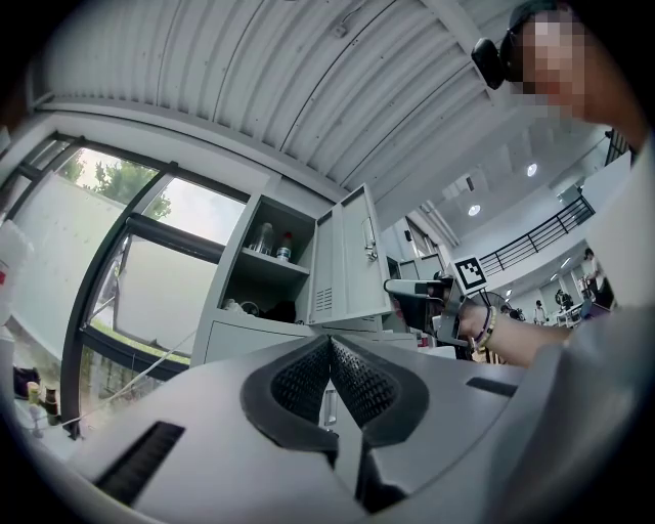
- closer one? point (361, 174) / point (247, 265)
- Point (247, 265).
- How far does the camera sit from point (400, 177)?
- 1.50 metres.
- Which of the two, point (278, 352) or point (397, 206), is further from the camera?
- Point (397, 206).
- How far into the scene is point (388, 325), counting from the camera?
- 0.86 metres.
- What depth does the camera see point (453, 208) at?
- 4.21 metres.
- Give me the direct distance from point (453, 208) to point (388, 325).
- 5.59 metres.
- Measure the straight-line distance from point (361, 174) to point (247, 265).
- 1.52 metres.
